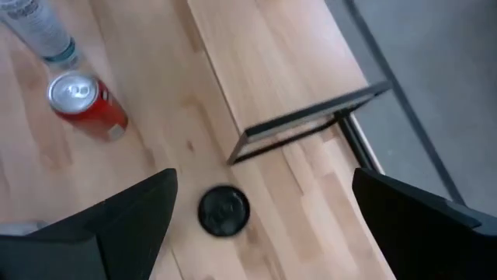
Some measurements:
What's the remaining forward stroke to the can at (81, 100)? Use a full sentence.
The axial distance from the jaws to the can at (81, 100) is 192 millimeters.

Is the can at (81, 100) leftward or rightward of the gripper? Use a full sentence.
Relative to the end effector, the can at (81, 100) falls on the left.

